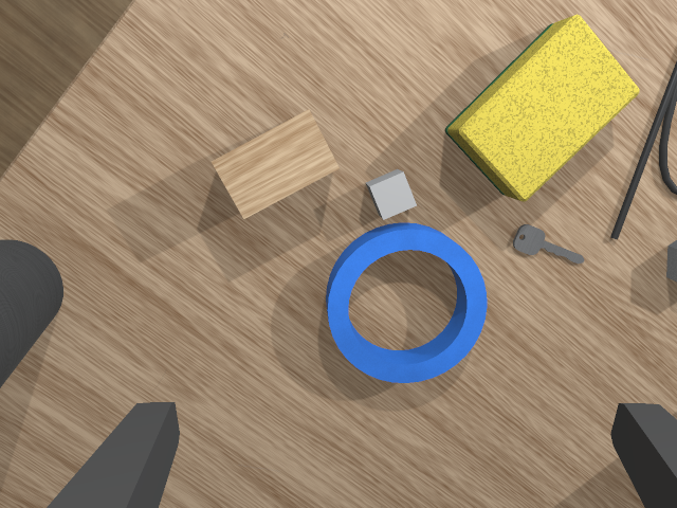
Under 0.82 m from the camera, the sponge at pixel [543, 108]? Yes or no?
yes
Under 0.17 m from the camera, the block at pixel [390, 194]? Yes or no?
no
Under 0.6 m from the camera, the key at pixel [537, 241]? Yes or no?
yes
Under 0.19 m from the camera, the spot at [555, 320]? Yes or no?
no
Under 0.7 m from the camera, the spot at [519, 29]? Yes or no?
yes
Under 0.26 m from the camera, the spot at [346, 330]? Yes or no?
no
